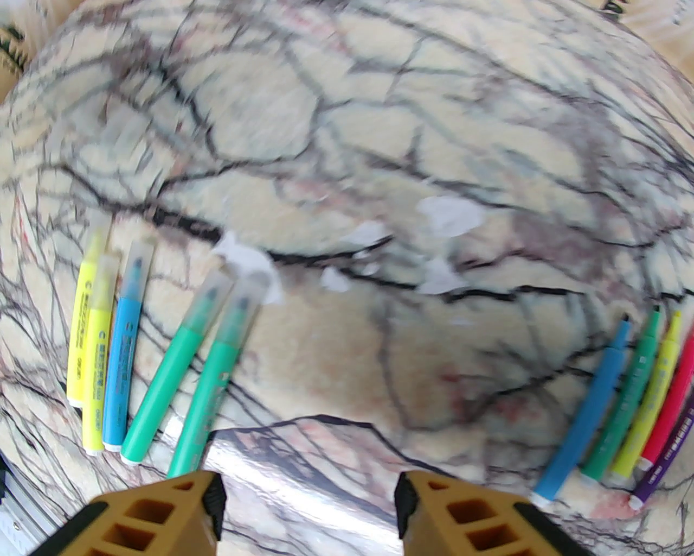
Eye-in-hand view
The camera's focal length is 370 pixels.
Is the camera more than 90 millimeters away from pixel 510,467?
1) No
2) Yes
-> 2)
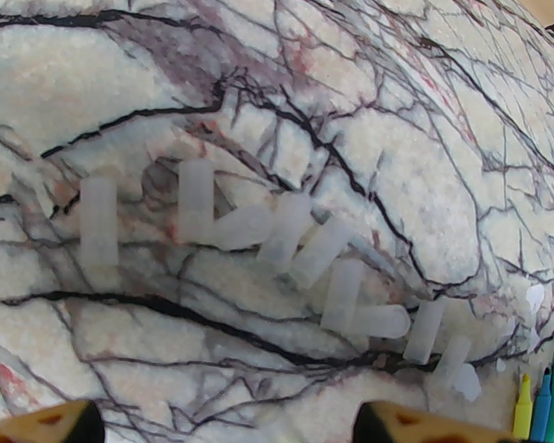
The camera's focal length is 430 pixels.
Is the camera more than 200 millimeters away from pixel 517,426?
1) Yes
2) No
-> 1)
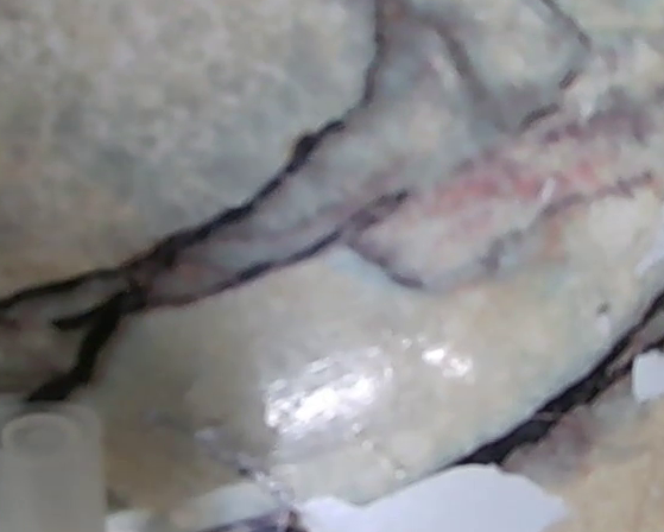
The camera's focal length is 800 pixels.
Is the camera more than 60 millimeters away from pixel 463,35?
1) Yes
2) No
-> 1)
